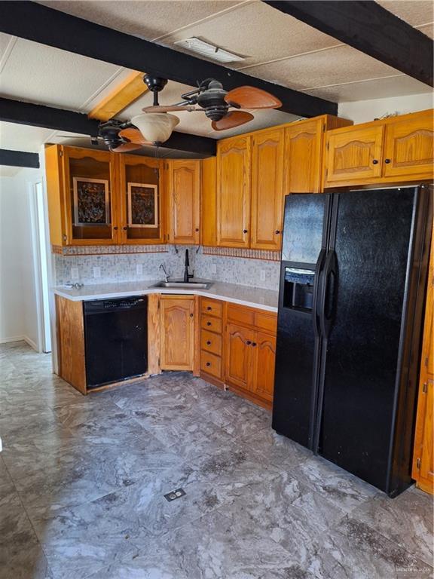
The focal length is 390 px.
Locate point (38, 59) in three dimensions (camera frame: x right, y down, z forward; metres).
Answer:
(-0.96, -1.23, 2.11)

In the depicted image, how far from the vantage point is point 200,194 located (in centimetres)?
415

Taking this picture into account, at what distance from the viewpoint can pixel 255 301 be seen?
339 cm

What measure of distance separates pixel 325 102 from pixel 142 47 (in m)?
1.53

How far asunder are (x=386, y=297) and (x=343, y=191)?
0.83 metres

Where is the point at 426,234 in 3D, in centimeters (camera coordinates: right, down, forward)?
(115, -30, 216)

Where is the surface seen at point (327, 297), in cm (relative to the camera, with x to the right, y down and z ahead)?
(69, 5, 245)

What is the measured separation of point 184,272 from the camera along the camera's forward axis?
4781 millimetres

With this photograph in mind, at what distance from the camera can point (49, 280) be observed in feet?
13.5

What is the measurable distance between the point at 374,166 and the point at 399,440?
1696 mm

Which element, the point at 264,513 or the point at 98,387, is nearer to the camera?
the point at 264,513

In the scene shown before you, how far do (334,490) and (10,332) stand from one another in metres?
4.71

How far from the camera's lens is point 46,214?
4.01 meters

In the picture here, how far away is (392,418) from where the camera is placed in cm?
223

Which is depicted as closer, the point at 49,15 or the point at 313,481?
the point at 49,15

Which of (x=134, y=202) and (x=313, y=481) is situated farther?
(x=134, y=202)

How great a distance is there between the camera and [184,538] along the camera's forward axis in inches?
78.5

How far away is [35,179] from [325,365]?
12.7 ft

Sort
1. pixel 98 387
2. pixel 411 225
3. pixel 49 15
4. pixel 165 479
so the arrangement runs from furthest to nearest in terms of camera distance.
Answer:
pixel 98 387
pixel 165 479
pixel 411 225
pixel 49 15

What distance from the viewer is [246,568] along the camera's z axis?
5.99 feet

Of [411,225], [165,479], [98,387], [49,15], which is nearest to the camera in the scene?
[49,15]

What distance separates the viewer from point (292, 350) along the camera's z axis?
2744 millimetres

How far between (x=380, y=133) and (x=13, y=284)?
4.86 m
